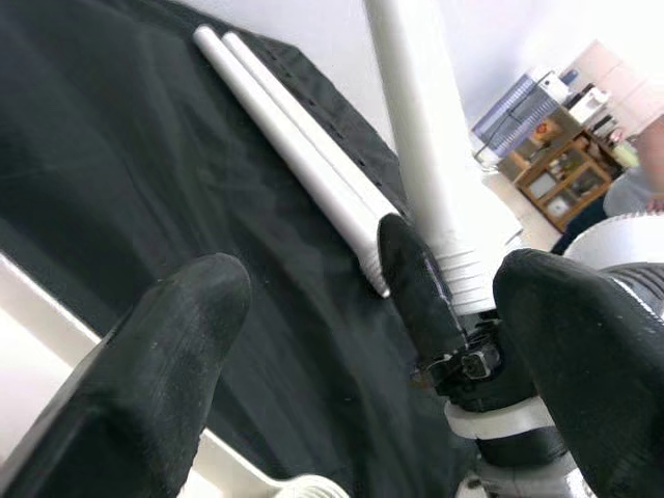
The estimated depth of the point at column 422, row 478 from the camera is 32.1cm.
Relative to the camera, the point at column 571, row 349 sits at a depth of 7.5cm.
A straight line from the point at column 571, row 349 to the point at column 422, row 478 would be 29.4cm long.
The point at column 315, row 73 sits 80.9cm from the camera.
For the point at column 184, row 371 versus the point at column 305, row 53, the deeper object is the point at column 305, row 53.
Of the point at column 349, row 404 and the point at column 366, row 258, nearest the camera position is the point at column 349, row 404.
